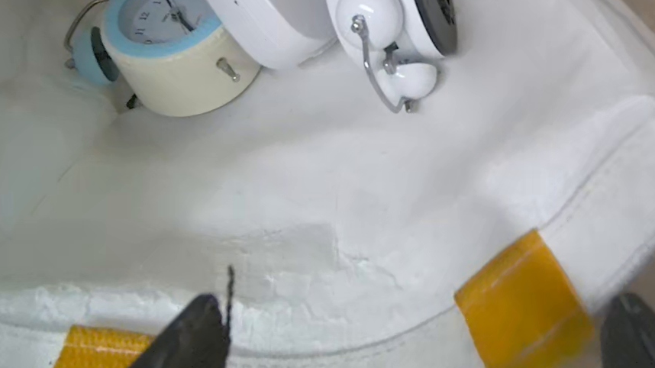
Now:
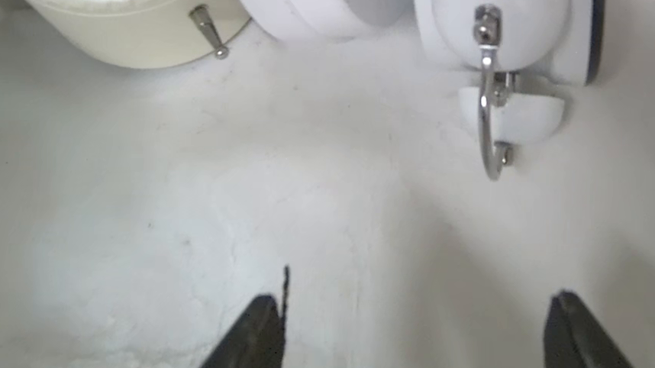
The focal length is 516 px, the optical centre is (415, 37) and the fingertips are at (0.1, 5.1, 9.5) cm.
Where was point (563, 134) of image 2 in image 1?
[441, 90]
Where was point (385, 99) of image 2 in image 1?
[339, 94]
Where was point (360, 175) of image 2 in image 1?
[331, 139]
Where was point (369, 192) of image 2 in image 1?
[339, 147]
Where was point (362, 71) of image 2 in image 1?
[324, 82]
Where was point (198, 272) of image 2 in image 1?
[247, 204]
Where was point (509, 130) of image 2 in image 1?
[403, 88]
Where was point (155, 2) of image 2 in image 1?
[199, 58]
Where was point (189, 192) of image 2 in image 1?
[236, 169]
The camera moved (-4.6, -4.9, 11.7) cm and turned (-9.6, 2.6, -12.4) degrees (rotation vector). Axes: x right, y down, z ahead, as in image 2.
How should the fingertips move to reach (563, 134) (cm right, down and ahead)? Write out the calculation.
In image 1: (441, 90)
Lens distortion: small
Corrected for the turn = (441, 90) rotated by (9.6, -2.6, 12.4) degrees = (415, 6)
Disparity in x = 415 - 563 = -148 px
Pixels from centre = 415 - 415 = 0 px
Depth = (focal length · move right - pixels from centre · move ahead) / disparity = (516 · (-4.6) - 0 · 11.7) / (-148) = (-2373.6 - 0) / (-148) = -2373.6 / (-148) = 16.0 cm
Right of the camera ≈ 4.6 cm
Down from the camera ≈ 2.8 cm
Offset = (right, down, depth) - fingertips = (4.6, 2.8, 16.0) - (0.1, 5.1, 9.5) = (4.5, -2.3, 6.5) cm
Between the fingers? no
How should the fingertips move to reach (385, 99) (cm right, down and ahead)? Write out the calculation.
In image 1: (339, 94)
Lens distortion: small
Corrected for the turn = (339, 94) rotated by (9.6, -2.6, 12.4) degrees = (314, -12)
Disparity in y = -12 - 99 = -111 px
Pixels from centre = -12 - 37 = -49 px
Depth = (focal length · move down - pixels from centre · move ahead) / disparity = (516 · (-4.9) - (-49) · 11.7) / (-111) = (-2528.4 - (-573.3)) / (-111) = -1955.1 / (-111) = 17.6 cm
Right of the camera = (x - centre x) · depth / focal length = (385 - 415) · 17.6 / 516 = -1.0 cm
Down from the camera = (y - centre y) · depth / focal length = (99 - 37) · 17.6 / 516 = 2.1 cm
Offset = (right, down, depth) - fingertips = (-1.0, 2.1, 17.6) - (0.1, 5.1, 9.5) = (-1.1, -3.0, 8.1) cm
Between the fingers? no
